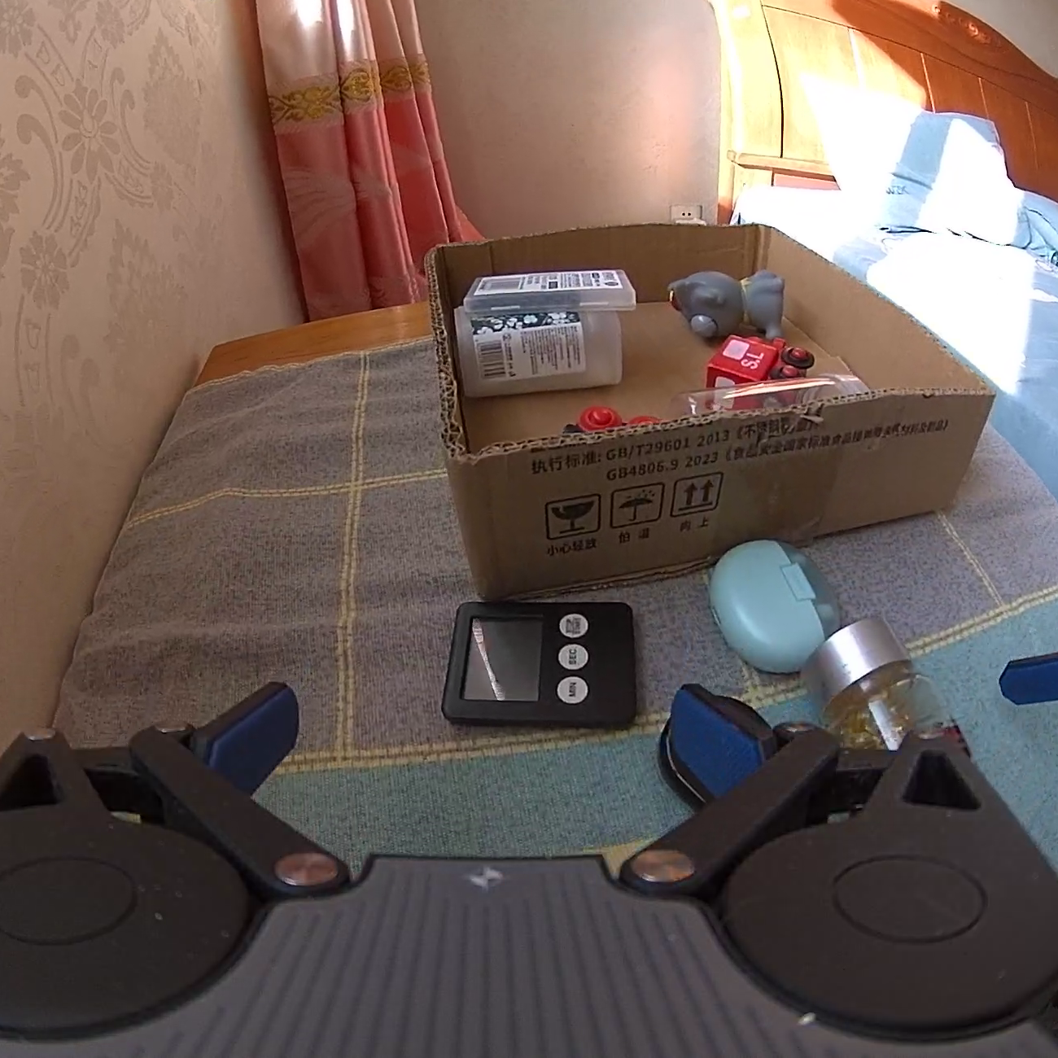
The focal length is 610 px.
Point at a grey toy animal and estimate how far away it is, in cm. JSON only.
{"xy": [728, 302], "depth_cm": 33.0}
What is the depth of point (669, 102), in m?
1.122
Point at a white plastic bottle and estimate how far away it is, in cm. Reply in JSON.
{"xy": [537, 355], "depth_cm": 29.4}
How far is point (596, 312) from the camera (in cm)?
29.0
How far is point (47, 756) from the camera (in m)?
0.073
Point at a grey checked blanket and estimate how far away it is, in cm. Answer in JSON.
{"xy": [264, 522], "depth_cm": 29.0}
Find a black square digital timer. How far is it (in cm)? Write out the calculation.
Position in the image: (541, 664)
Edges: (448, 665), (636, 665)
Apparent size = 636 - 448 = 188 px
Physical size: about 6.9 cm
Depth = focal length * physical size / apparent size = 610 * 6.9 / 188 = 22.4 cm
